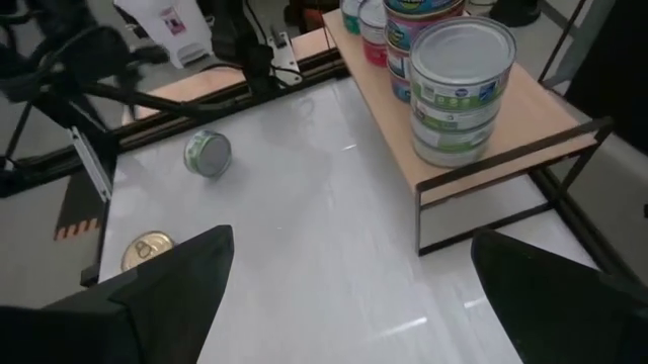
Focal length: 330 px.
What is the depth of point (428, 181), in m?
0.323
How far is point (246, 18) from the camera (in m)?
0.576
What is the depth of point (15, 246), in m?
1.763
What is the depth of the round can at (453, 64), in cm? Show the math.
Real size ≈ 7.8 cm
Opposite edges: (411, 64), (511, 64)
Size in the image = 511 − 411 = 100 px
Distance from the camera = focal length × real size ÷ size in the image = 330 × 7.8 ÷ 100 = 25.7 cm
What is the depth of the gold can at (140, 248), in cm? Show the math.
Real size ≈ 7.8 cm
Opposite edges: (122, 258), (167, 236)
Size in the image = √((167 − 122)² + (258 − 236)²) = 50 px
Distance from the camera = focal length × real size ÷ size in the image = 330 × 7.8 ÷ 50 = 51.5 cm
